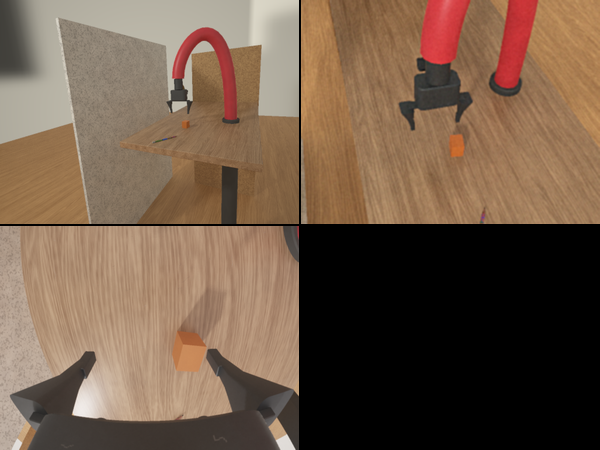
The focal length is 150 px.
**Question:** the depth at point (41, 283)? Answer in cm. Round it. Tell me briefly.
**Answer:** Close to 15 cm.

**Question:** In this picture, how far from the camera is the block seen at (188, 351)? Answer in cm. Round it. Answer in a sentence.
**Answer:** Its depth is about 16 cm.

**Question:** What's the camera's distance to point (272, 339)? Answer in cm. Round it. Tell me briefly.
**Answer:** Close to 19 cm.

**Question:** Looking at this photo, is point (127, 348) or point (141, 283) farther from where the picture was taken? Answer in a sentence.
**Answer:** That's point (127, 348).

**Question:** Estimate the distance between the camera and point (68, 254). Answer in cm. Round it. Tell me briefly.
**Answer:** 14 cm.

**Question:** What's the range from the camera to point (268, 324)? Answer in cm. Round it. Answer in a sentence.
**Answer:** It's about 18 cm away.

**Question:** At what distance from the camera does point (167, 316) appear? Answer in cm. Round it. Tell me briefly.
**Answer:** Depth: 18 cm.

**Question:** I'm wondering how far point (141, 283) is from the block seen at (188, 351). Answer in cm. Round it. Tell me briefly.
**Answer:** Straight line: 9 cm.

